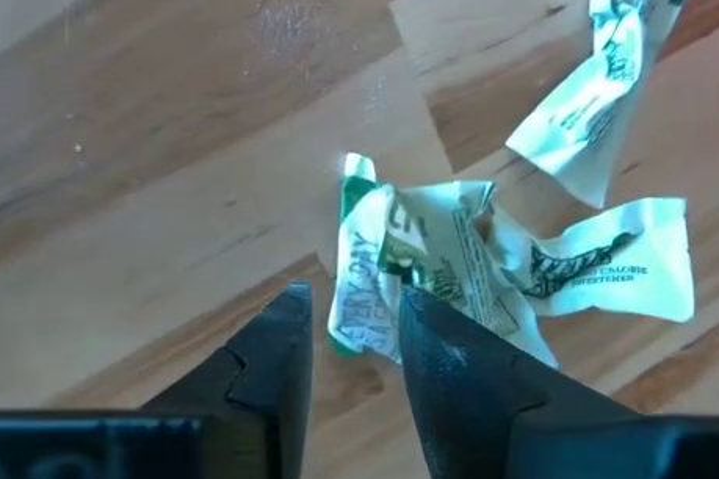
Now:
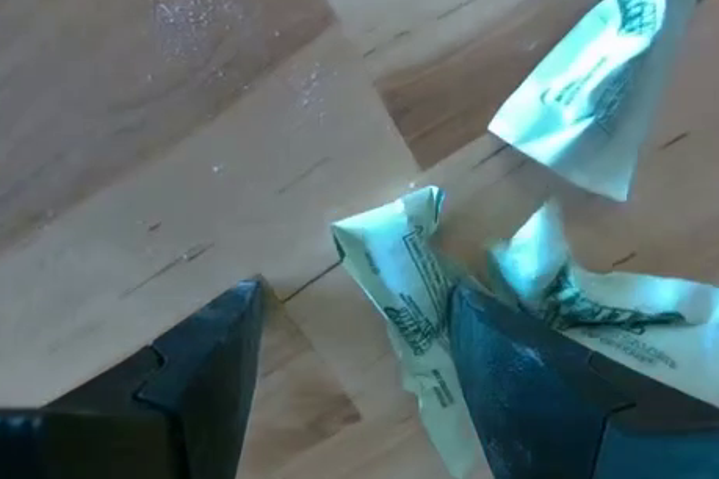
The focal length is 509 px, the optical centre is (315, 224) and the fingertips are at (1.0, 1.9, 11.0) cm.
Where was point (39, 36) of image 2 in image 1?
[155, 23]
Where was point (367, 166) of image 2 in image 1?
[412, 165]
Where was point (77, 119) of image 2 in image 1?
[177, 100]
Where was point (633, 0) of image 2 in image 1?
[617, 57]
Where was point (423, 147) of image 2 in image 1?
[456, 155]
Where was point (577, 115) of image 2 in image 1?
[576, 137]
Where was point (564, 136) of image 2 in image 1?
[566, 153]
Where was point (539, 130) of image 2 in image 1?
[547, 147]
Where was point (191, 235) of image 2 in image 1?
[264, 214]
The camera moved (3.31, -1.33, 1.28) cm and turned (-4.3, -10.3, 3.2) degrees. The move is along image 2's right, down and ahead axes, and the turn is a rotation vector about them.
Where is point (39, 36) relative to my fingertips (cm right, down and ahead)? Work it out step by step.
Match in image 1: (155, 23)
Lens distortion: small
Without the rotation = (155, 23) rotated by (4.3, 10.3, -3.2) degrees = (236, -6)
Shift in x = 236 − 39 = 197 px
Pixels from centre = 236 − 315 = -79 px
Depth = (focal length × move right − pixels from centre × move ahead) / shift = (509 × 3.31 − (-79) × 1.28) / 197 = (1684.79 − (-101.12)) / 197 = 1785.91 / 197 = 9.1 cm
Right of the camera = (x − centre x) × depth / focal length = (39 − 315) × 9.1 / 509 = -4.9 cm
Down from the camera = (y − centre y) × depth / focal length = (36 − 224) × 9.1 / 509 = -3.4 cm
Offset = (right, down, depth) − fingertips = (-4.9, -3.4, 9.1) − (1.0, 1.9, 11.0) = (-5.9, -5.3, -1.9) cm
Between the fingers? no
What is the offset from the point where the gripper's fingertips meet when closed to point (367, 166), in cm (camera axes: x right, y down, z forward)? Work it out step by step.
Match in image 1: (412, 165)
Lens distortion: small
Without the rotation = (412, 165) rotated by (4.3, 10.3, -3.2) degrees = (508, 113)
Shift in x = 508 − 367 = 141 px
Pixels from centre = 508 − 315 = 193 px
Depth = (focal length × move right − pixels from centre × move ahead) / shift = (509 × 3.31 − 193 × 1.28) / 141 = (1684.79 − 247.04) / 141 = 1437.75 / 141 = 10.2 cm
Right of the camera = (x − centre x) × depth / focal length = (367 − 315) × 10.2 / 509 = 1.0 cm
Down from the camera = (y − centre y) × depth / focal length = (166 − 224) × 10.2 / 509 = -1.2 cm
Offset = (right, down, depth) − fingertips = (1.0, -1.2, 10.2) − (1.0, 1.9, 11.0) = (0.0, -3.1, -0.8) cm
Between the fingers? no
